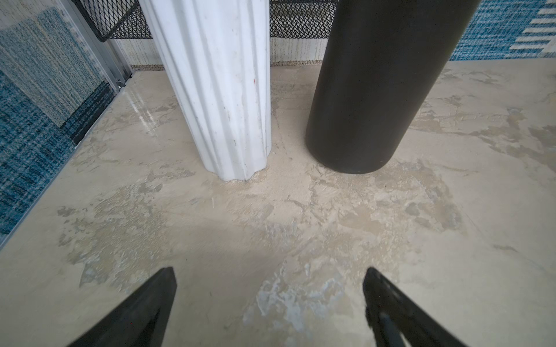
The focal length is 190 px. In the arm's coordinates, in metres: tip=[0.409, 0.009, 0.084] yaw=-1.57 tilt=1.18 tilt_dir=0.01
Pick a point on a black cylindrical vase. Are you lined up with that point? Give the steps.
Black cylindrical vase: pixel (392, 40)
Going straight down, the gripper lands at: (267, 304)
Offset right in the image ≈ 0.084 m
Offset up in the image ≈ 0.115 m
Image right, in the arm's axes = (cos(yaw), sin(yaw)) = (cos(-1.57), sin(-1.57)) = (0.001, -1.000)
Image up, in the arm's axes = (-sin(yaw), cos(yaw)) = (1.000, 0.001)
Move = offset right * image right + offset up * image up = 0.084 * (0.001, -1.000) + 0.115 * (1.000, 0.001) = (0.115, -0.084) m
Target = tip + move = (0.409, 0.009) + (0.115, -0.084) = (0.524, -0.075) m
Distance to move = sqrt(0.115^2 + (-0.084)^2) = 0.142 m
Lined up (within 0.02 m)? 0.142 >= 0.02, so no
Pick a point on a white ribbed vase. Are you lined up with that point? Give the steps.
White ribbed vase: pixel (211, 36)
Going straight down, the gripper lands at: (267, 304)
Offset right in the image ≈ -0.028 m
Offset up in the image ≈ 0.102 m
Image right, in the arm's axes = (cos(yaw), sin(yaw)) = (cos(-1.57), sin(-1.57)) = (0.001, -1.000)
Image up, in the arm's axes = (-sin(yaw), cos(yaw)) = (1.000, 0.001)
Move = offset right * image right + offset up * image up = -0.028 * (0.001, -1.000) + 0.102 * (1.000, 0.001) = (0.102, 0.028) m
Target = tip + move = (0.409, 0.009) + (0.102, 0.028) = (0.511, 0.037) m
Distance to move = sqrt(0.102^2 + 0.028^2) = 0.106 m
Lined up (within 0.02 m)? 0.106 >= 0.02, so no
